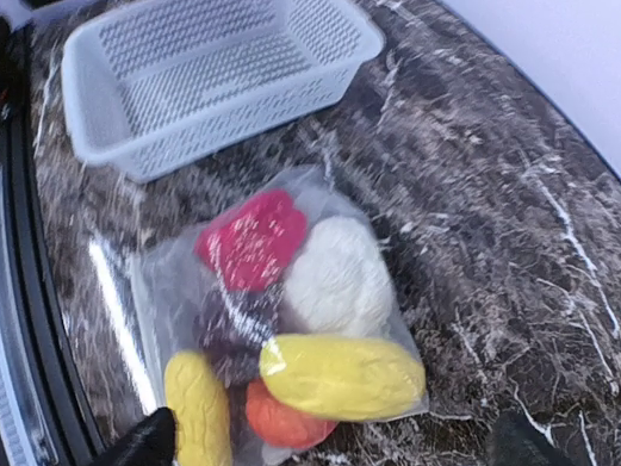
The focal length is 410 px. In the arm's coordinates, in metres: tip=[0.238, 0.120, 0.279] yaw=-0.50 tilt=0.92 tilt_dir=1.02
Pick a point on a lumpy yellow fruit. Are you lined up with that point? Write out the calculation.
Lumpy yellow fruit: at (329, 377)
Spot straight below the gripper: (319, 426)
Gap right in the image ~ 0.005 m
Gap up in the image ~ 0.034 m
Image right, in the arm's axes = (cos(yaw), sin(yaw)) = (cos(-0.50), sin(-0.50)) = (0.878, -0.479)
Image up, in the arm's axes = (-sin(yaw), cos(yaw)) = (0.479, 0.878)
Move = gap right * image right + gap up * image up = 0.005 * (0.878, -0.479) + 0.034 * (0.479, 0.878) = (0.021, 0.027) m
Goal = tip + move = (0.238, 0.120) + (0.021, 0.027) = (0.259, 0.147) m
Distance to move = sqrt(0.021**2 + 0.027**2) = 0.034 m
Lined up (within 0.02 m)? 0.034 >= 0.02, so no
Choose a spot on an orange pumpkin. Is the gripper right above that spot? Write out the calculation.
Orange pumpkin: at (281, 426)
Spot straight below the gripper: (319, 426)
Gap right in the image ~ -0.029 m
Gap up in the image ~ -0.001 m
Image right, in the arm's axes = (cos(yaw), sin(yaw)) = (cos(-0.50), sin(-0.50)) = (0.878, -0.479)
Image up, in the arm's axes = (-sin(yaw), cos(yaw)) = (0.479, 0.878)
Move = gap right * image right + gap up * image up = -0.029 * (0.878, -0.479) + (-0.001) * (0.479, 0.878) = (-0.026, 0.013) m
Goal = tip + move = (0.238, 0.120) + (-0.026, 0.013) = (0.212, 0.133) m
Distance to move = sqrt((-0.026)**2 + 0.013**2) = 0.029 m
Lined up (within 0.02 m)? 0.029 >= 0.02, so no
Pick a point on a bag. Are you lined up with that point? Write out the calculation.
Bag: at (247, 299)
Spot straight below the gripper: (319, 426)
Gap right in the image ~ -0.061 m
Gap up in the image ~ 0.101 m
Image right, in the arm's axes = (cos(yaw), sin(yaw)) = (cos(-0.50), sin(-0.50)) = (0.878, -0.479)
Image up, in the arm's axes = (-sin(yaw), cos(yaw)) = (0.479, 0.878)
Move = gap right * image right + gap up * image up = -0.061 * (0.878, -0.479) + 0.101 * (0.479, 0.878) = (-0.005, 0.118) m
Goal = tip + move = (0.238, 0.120) + (-0.005, 0.118) = (0.233, 0.238) m
Distance to move = sqrt((-0.005)**2 + 0.118**2) = 0.118 m
Lined up (within 0.02 m)? 0.118 >= 0.02, so no
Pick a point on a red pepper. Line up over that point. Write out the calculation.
Red pepper: at (250, 243)
Spot straight below the gripper: (319, 426)
Gap right in the image ~ -0.058 m
Gap up in the image ~ 0.143 m
Image right, in the arm's axes = (cos(yaw), sin(yaw)) = (cos(-0.50), sin(-0.50)) = (0.878, -0.479)
Image up, in the arm's axes = (-sin(yaw), cos(yaw)) = (0.479, 0.878)
Move = gap right * image right + gap up * image up = -0.058 * (0.878, -0.479) + 0.143 * (0.479, 0.878) = (0.018, 0.153) m
Goal = tip + move = (0.238, 0.120) + (0.018, 0.153) = (0.256, 0.273) m
Distance to move = sqrt(0.018**2 + 0.153**2) = 0.154 m
Lined up before the move (within 0.02 m)? 0.154 >= 0.02, so no
